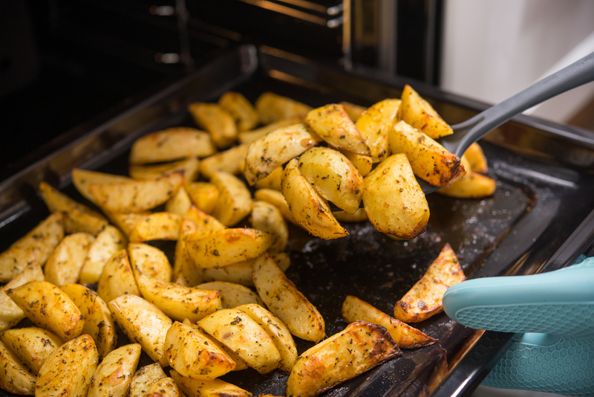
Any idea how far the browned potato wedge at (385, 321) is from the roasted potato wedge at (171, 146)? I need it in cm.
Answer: Around 26.1 cm.
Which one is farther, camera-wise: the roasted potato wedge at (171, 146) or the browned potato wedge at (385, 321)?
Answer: I'd go with the roasted potato wedge.
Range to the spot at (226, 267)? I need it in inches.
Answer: Depth: 21.5 in.
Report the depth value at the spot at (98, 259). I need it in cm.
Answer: I'd estimate 57.1 cm.
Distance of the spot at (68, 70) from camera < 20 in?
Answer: nope
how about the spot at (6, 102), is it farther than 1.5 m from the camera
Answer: nope
